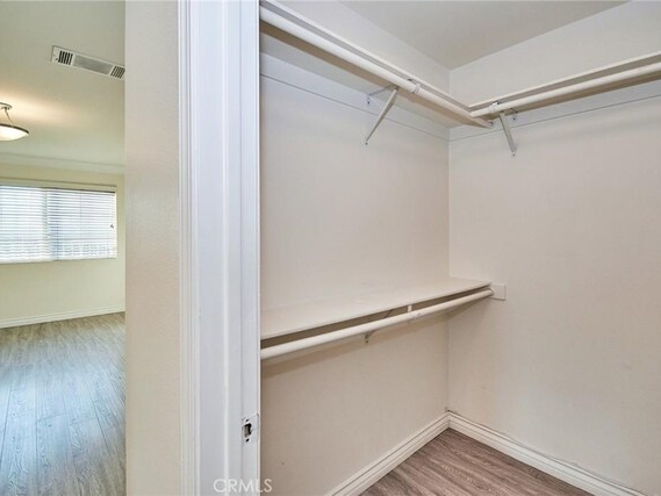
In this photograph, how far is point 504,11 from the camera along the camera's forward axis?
1.55 metres

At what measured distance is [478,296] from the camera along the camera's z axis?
1881 millimetres

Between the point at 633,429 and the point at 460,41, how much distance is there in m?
2.12

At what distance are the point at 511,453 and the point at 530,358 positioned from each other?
1.88 ft

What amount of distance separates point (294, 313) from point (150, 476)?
635 millimetres

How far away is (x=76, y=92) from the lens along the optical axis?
2722mm

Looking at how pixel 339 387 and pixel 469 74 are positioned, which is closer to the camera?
pixel 339 387

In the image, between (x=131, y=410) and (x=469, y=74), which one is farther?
(x=469, y=74)

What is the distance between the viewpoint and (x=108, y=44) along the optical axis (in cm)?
197

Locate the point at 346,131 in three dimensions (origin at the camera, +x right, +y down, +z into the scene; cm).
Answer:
(8, -55, 158)

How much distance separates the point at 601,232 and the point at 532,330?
615 mm

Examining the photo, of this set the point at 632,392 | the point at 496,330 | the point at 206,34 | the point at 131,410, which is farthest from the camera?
the point at 496,330

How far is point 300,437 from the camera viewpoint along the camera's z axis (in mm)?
1441

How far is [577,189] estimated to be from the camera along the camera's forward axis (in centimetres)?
166

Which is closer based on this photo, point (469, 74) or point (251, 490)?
point (251, 490)

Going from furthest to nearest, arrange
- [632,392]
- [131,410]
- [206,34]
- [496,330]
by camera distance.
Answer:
[496,330], [632,392], [131,410], [206,34]

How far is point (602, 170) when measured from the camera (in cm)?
159

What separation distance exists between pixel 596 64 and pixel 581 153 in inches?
16.3

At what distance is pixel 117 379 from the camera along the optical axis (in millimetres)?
3145

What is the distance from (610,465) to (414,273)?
131cm

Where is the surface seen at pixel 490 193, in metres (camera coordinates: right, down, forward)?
(0.96, -0.33, 1.98)

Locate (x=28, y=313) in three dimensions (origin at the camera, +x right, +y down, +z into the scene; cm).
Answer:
(-430, 93, 494)

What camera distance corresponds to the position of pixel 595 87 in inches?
53.5
